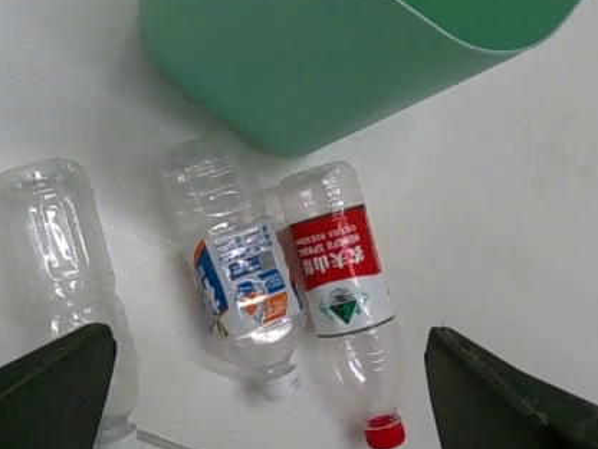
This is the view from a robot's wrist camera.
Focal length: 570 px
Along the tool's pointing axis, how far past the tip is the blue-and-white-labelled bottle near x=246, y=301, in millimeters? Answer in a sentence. For the fingertips to be even with the blue-and-white-labelled bottle near x=246, y=301, the arm must advance 151 millimeters.
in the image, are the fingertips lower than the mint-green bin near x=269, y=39 Yes.
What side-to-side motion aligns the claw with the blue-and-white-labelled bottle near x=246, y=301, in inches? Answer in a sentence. The arm's lateral step to align the jaws with the blue-and-white-labelled bottle near x=246, y=301 is 0.9 inches to the left.
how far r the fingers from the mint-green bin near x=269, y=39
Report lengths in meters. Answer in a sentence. The gap between the jaw tips and the mint-green bin near x=269, y=39 is about 0.192 meters.
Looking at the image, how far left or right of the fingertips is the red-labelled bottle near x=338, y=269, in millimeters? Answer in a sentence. The TCP must translate sideways to align with the red-labelled bottle near x=338, y=269, by 41 millimeters to the right.
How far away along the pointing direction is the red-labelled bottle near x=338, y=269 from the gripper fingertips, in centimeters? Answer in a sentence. Only counting the approach direction, the red-labelled bottle near x=338, y=269 is forward of the fingertip plane by 17.6 centimeters.
